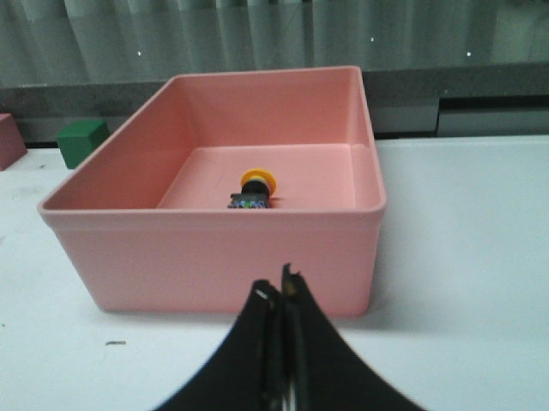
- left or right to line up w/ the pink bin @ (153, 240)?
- Left
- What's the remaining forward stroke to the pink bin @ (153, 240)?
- 16.7 centimetres
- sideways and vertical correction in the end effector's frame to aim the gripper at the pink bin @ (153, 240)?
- Left: 8.7 centimetres, down: 6.2 centimetres
